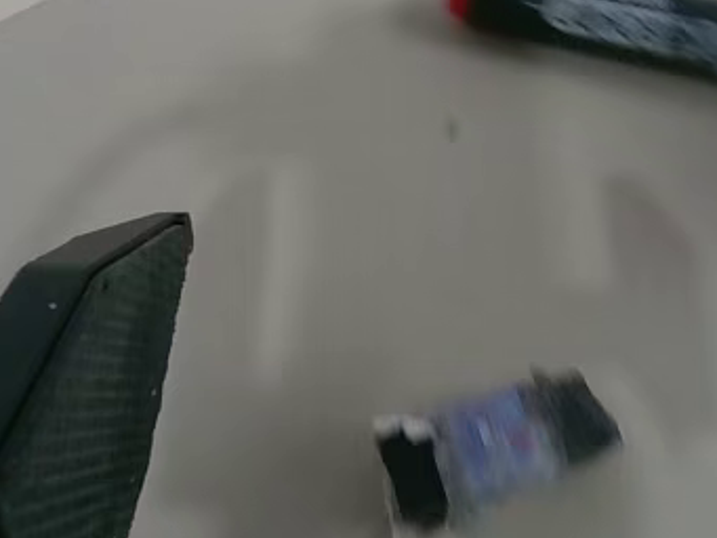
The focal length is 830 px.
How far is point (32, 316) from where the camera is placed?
7.2 cm

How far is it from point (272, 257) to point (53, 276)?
93 millimetres

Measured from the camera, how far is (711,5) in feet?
0.53

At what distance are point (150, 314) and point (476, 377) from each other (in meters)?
0.07

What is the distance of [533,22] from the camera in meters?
0.17

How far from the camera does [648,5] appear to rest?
165 millimetres

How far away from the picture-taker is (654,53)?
16.6cm

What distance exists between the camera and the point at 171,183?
18.3 cm

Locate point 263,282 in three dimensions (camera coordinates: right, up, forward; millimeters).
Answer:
(-18, -2, 167)

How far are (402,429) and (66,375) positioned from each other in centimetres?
7.9

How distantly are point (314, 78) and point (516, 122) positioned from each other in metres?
0.05

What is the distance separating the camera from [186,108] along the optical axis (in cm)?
19.0

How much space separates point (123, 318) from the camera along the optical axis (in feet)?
0.27

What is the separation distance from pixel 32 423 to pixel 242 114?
130 mm

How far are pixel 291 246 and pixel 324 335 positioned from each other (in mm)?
22

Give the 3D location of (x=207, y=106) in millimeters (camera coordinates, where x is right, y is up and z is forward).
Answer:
(-34, 37, 189)

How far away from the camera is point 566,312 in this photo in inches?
5.98

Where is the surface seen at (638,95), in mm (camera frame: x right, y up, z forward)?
(59, 37, 169)
